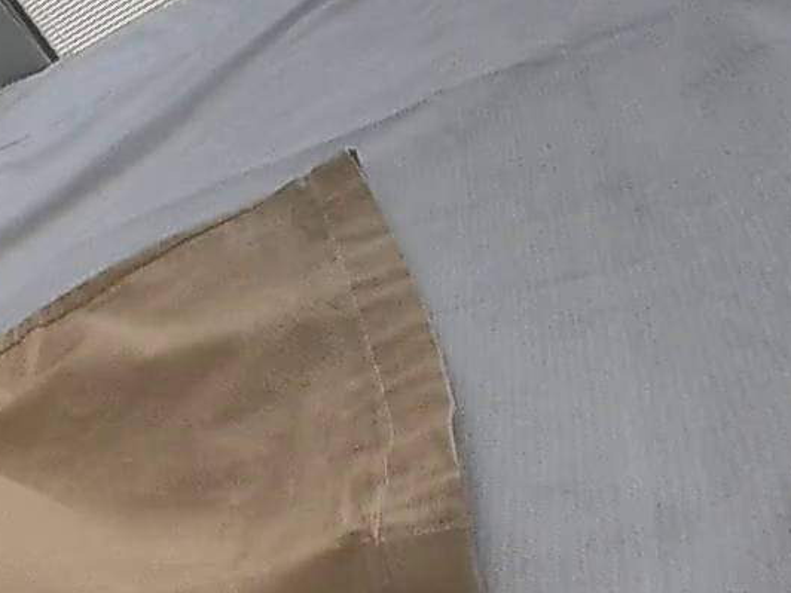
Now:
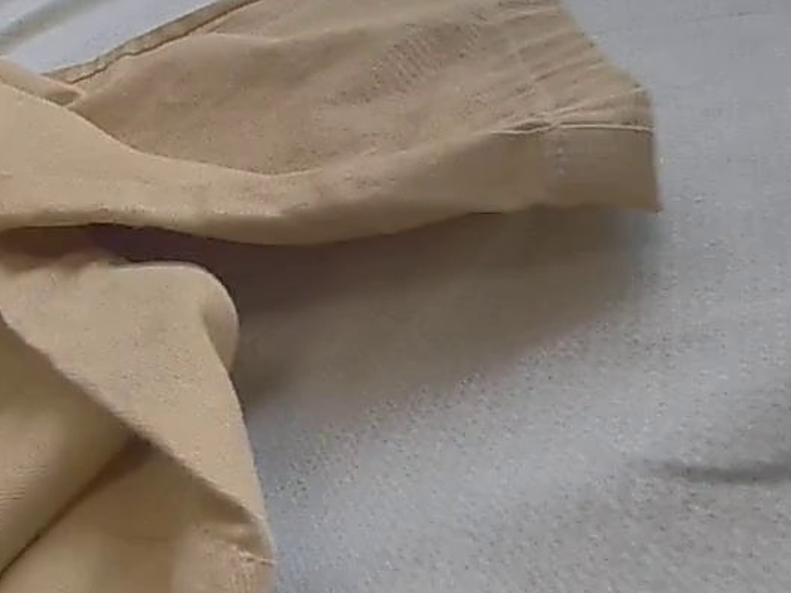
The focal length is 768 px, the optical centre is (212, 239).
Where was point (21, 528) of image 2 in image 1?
out of view
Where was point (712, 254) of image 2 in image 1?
out of view
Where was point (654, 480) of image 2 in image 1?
out of view
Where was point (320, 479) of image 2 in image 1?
out of view
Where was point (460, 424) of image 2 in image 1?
out of view
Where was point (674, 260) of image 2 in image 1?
out of view
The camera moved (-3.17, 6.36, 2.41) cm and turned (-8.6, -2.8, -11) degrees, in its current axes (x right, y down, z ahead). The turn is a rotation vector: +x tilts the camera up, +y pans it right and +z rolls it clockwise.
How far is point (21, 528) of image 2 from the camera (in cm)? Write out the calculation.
Same point in image 1: out of view, so can't triangulate
Depth by eye ≈ 13.4 cm
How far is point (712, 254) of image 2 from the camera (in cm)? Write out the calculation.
Same point in image 1: out of view, so can't triangulate
Depth by eye ≈ 12.5 cm
